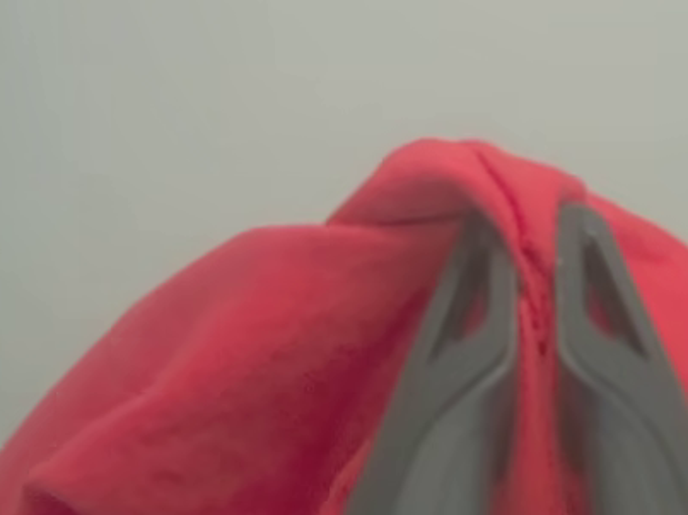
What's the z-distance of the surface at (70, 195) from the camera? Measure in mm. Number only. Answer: 709
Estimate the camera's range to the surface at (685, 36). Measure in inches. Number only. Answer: 20.2
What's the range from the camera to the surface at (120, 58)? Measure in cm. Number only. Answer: 64.6
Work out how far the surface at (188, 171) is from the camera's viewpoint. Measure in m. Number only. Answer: 0.669
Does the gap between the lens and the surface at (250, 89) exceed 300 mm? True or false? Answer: True.
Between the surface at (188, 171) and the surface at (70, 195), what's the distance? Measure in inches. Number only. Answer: 4.0
